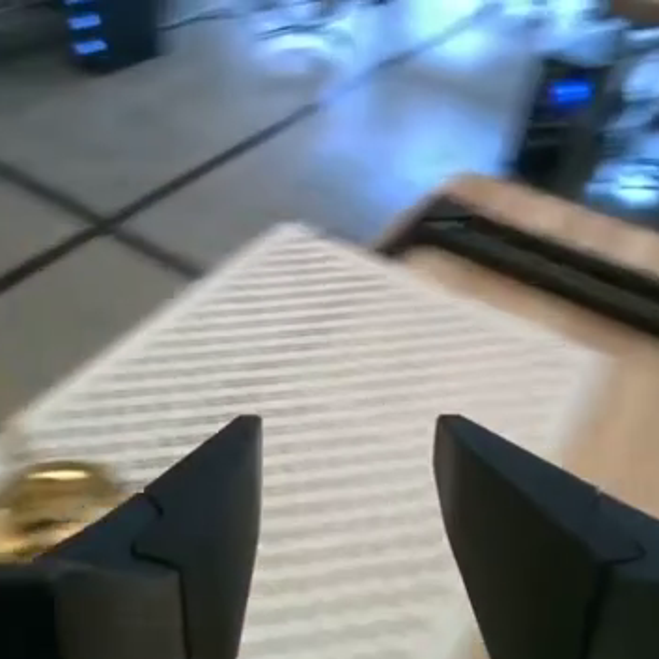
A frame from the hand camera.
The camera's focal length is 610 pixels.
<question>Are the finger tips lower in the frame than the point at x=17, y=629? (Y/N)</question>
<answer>N</answer>
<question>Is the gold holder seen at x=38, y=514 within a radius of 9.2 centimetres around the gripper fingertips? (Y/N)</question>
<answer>N</answer>
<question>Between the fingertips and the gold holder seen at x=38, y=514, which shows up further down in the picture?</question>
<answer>the gold holder seen at x=38, y=514</answer>
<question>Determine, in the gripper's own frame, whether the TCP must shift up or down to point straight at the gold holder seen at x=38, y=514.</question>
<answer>down</answer>
